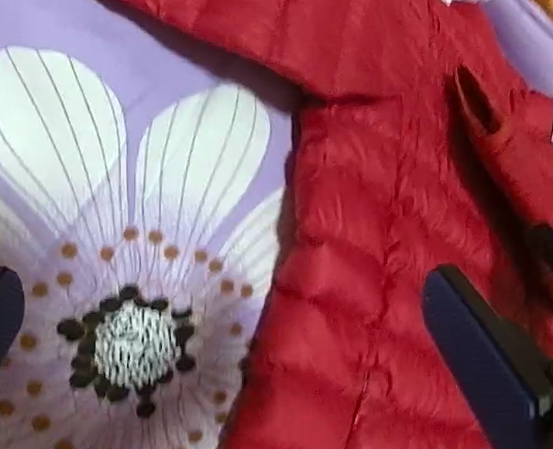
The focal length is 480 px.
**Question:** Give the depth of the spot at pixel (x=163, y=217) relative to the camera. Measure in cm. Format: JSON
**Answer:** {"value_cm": 19.7}

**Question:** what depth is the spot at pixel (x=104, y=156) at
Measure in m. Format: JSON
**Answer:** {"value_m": 0.186}

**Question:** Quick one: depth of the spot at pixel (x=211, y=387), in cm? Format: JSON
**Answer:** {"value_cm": 18.9}

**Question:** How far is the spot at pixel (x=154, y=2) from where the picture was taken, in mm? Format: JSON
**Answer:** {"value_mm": 199}

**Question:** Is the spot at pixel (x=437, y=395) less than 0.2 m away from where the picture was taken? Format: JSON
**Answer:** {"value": false}

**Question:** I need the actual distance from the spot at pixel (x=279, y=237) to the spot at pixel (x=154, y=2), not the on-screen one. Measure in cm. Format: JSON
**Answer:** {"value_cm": 12.7}

